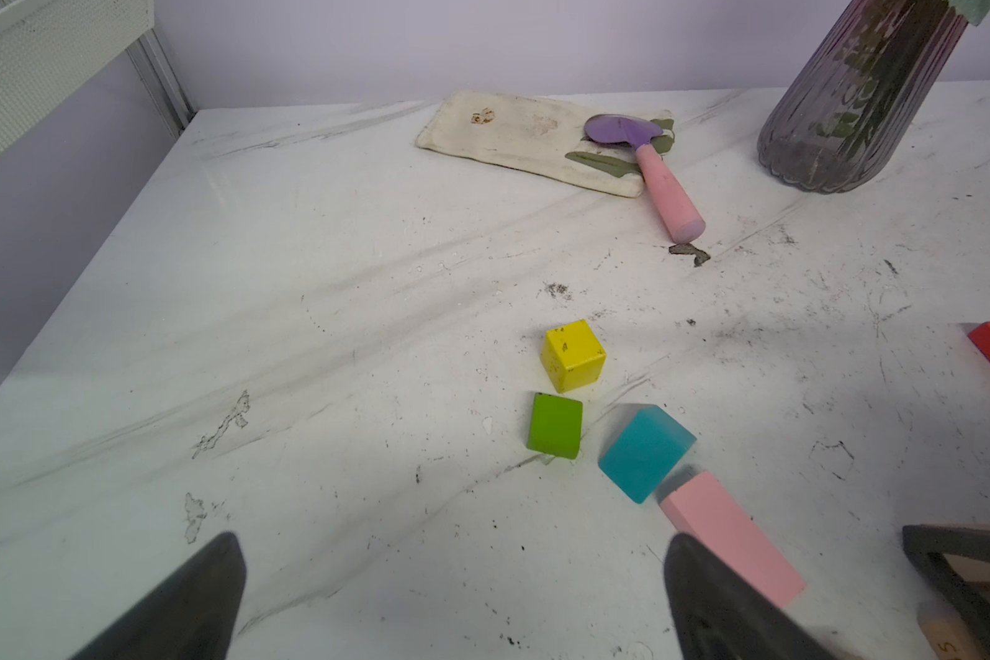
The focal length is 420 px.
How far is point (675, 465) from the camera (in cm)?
24.9
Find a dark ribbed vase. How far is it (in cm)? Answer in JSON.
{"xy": [843, 115], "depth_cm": 36.8}
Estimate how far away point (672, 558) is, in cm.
9.3
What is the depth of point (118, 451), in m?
0.267
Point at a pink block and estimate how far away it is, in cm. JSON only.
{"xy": [702, 510], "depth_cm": 21.9}
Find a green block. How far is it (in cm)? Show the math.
Pixel: (557, 415)
Edge pixels: (531, 422), (580, 430)
Apparent span = sqrt((580 - 531)^2 + (430 - 422)^2) = 50 px
Physical span: about 2.9 cm
Depth = focal length * physical span / apparent span = 420 * 2.9 / 50 = 24.4 cm
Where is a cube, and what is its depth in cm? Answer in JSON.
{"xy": [652, 443], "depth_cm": 23.4}
